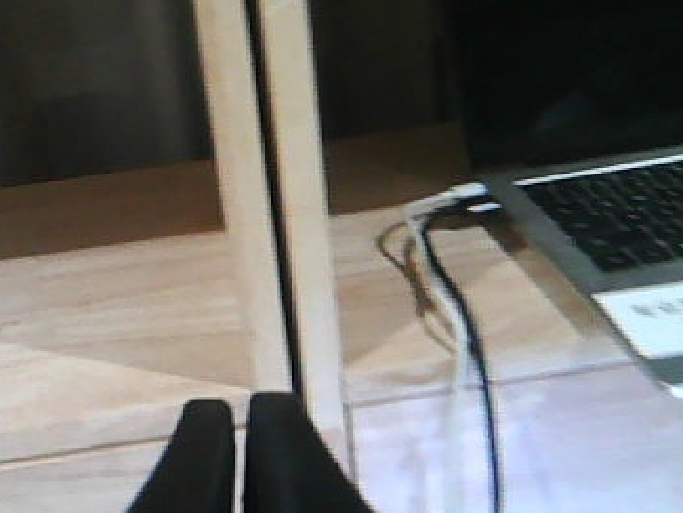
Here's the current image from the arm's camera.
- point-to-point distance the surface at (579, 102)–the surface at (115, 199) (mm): 309
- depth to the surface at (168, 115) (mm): 757
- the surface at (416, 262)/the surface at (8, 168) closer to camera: surface at (416, 262)
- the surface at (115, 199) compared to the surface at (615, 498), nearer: surface at (615, 498)
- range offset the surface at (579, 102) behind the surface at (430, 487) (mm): 138
